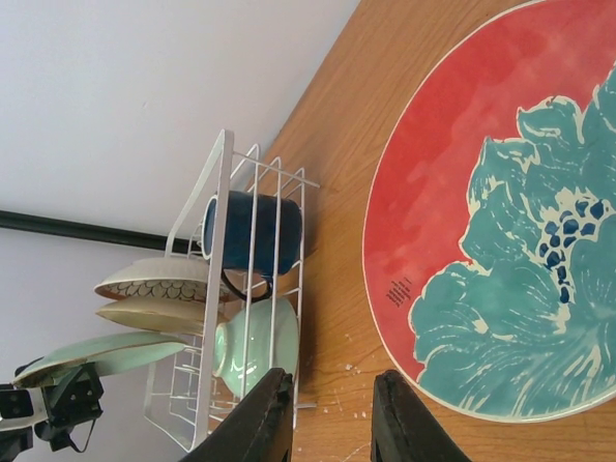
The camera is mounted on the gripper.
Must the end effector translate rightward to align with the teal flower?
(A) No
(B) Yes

B

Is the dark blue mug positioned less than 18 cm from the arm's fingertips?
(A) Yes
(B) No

B

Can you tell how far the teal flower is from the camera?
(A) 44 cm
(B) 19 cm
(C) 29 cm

B

